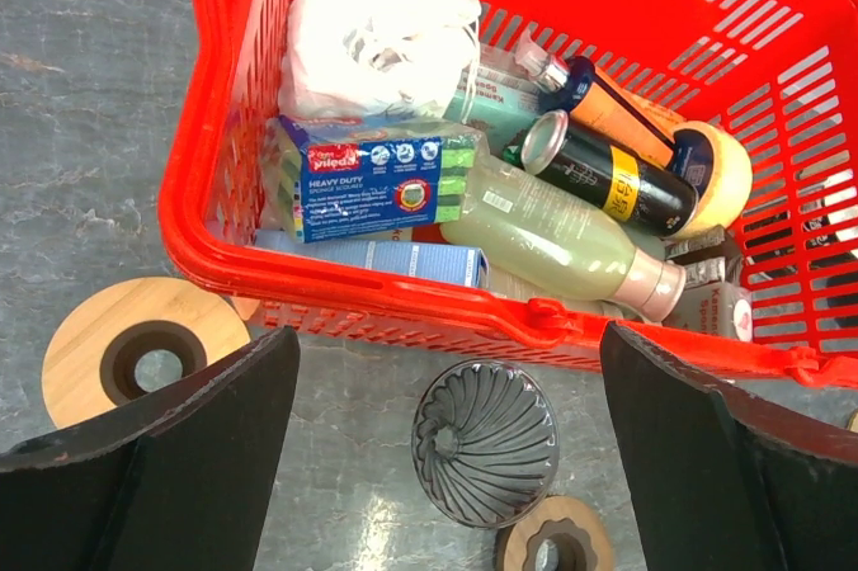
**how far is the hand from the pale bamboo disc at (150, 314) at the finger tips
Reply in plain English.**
Right now, the pale bamboo disc at (150, 314) is 11.2 inches from the gripper tips.

